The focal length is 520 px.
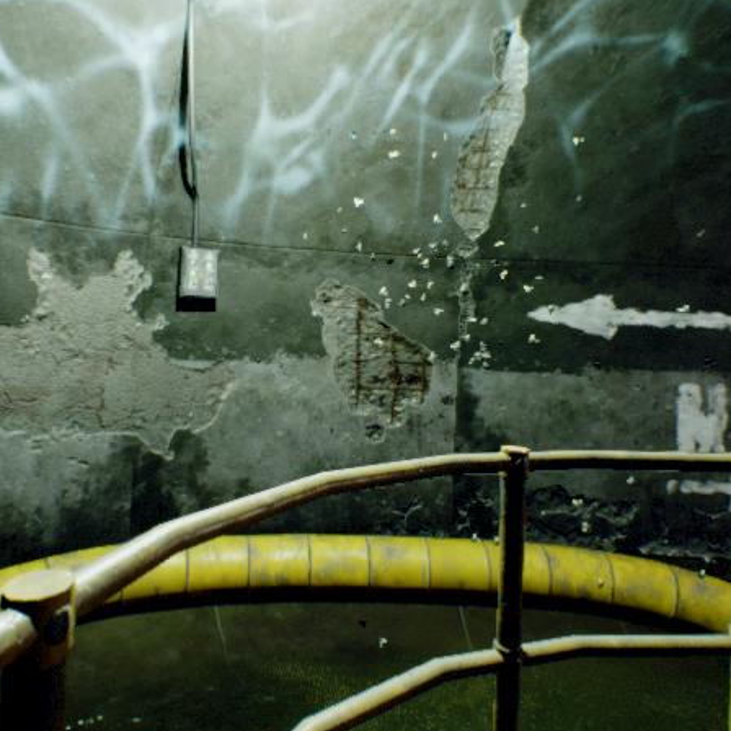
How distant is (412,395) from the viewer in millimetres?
4707

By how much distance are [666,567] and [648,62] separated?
151 inches

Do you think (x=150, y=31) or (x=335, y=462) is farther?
(x=335, y=462)

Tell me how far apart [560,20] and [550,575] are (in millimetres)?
4031

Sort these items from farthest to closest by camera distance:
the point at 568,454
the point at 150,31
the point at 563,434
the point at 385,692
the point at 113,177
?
the point at 563,434 → the point at 113,177 → the point at 150,31 → the point at 568,454 → the point at 385,692

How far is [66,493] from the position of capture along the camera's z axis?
3771mm

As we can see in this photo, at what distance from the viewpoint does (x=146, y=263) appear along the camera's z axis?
3.86 meters

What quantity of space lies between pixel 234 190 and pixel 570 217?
2806mm

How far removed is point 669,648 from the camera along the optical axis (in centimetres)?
157

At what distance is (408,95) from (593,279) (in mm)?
2267

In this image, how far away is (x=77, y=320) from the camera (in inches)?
145

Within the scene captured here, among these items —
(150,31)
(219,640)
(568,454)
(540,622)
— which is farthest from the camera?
(540,622)

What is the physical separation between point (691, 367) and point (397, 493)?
2805mm

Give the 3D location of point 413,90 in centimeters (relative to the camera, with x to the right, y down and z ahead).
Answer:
(34, -203, 374)

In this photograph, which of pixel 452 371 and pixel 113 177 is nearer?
pixel 113 177

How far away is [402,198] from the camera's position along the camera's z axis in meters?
4.30

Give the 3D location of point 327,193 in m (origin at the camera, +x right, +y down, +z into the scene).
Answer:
(-0.33, -1.42, 4.16)

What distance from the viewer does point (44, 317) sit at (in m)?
3.52

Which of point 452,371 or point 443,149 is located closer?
point 443,149

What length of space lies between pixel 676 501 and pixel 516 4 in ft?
14.0

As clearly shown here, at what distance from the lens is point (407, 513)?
4.78 m

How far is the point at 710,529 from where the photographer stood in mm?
5056

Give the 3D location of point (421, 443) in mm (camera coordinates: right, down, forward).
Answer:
(468, 661, 4754)
